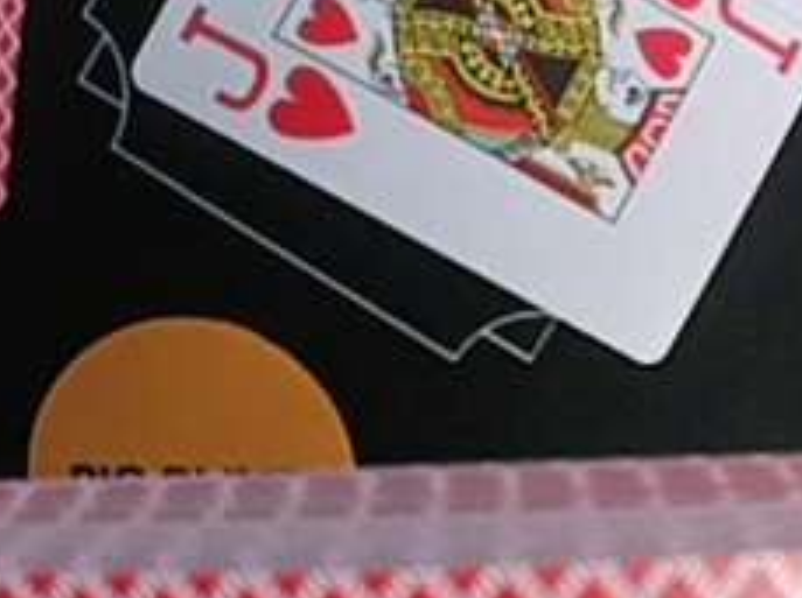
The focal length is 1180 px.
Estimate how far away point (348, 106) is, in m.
0.17
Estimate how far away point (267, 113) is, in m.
0.17
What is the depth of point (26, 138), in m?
0.16
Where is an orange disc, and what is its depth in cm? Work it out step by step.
Pixel: (180, 396)
Opposite edges: (48, 400), (325, 392)
Size in pixels = √((325 - 48)² + (400 - 392)²) = 277 px
True size ≈ 4.1 cm
Depth = focal length × true size / size in pixels = 1180 × 4.1 / 277 = 17.5 cm
